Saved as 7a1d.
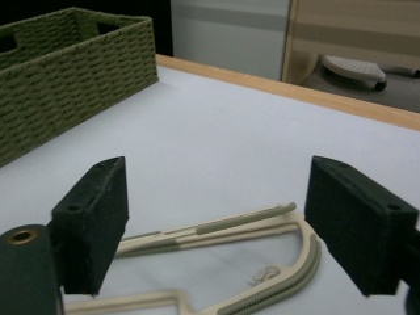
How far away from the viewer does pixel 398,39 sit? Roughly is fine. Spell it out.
One hundred twenty-four centimetres.
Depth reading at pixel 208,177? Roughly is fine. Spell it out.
Thirty-six centimetres.
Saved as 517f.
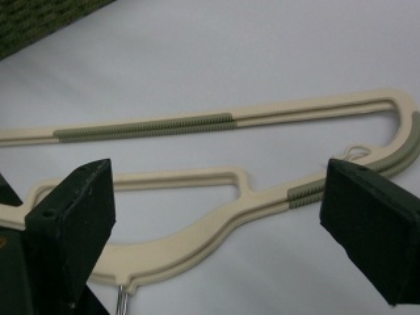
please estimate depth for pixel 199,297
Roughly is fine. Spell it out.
Sixteen centimetres.
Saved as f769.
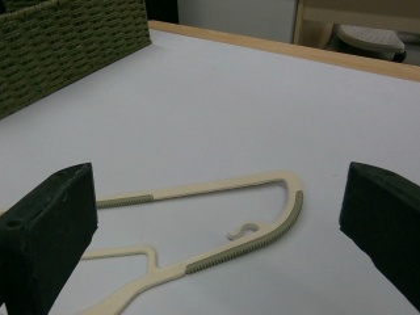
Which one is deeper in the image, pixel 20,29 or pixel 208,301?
Pixel 20,29.
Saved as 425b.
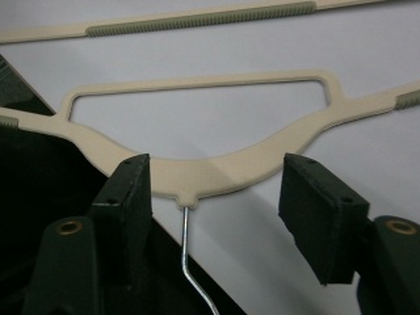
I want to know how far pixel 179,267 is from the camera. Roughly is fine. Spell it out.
Twelve centimetres.
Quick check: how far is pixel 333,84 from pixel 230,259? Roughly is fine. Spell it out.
Ten centimetres.
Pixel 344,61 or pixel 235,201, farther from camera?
Pixel 344,61.
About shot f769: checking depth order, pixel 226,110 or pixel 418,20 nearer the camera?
Pixel 226,110.
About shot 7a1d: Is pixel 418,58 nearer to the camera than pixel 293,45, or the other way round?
Pixel 418,58.
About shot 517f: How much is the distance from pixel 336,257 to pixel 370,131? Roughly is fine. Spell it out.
Eleven centimetres.
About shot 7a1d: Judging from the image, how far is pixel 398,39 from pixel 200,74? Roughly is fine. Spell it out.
One hundred five centimetres.
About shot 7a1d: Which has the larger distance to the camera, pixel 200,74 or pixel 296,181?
Pixel 200,74.
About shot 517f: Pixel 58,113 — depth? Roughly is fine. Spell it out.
Twenty-six centimetres.
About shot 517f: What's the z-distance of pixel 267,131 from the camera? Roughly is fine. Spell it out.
Twenty-three centimetres.
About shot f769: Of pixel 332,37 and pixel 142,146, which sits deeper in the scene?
Pixel 332,37.
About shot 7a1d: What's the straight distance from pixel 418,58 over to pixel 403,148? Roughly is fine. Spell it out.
One hundred twelve centimetres.
